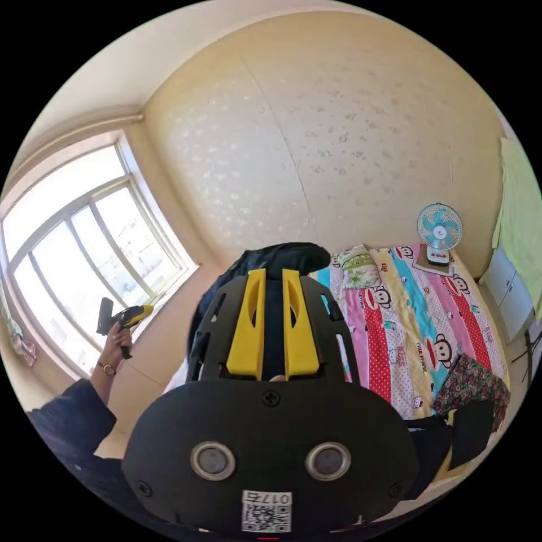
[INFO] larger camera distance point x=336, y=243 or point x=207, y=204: Point x=207, y=204
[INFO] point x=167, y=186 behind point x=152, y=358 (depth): 0.26 m
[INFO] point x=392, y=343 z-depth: 0.59 m
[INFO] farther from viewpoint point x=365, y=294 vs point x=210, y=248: Point x=210, y=248
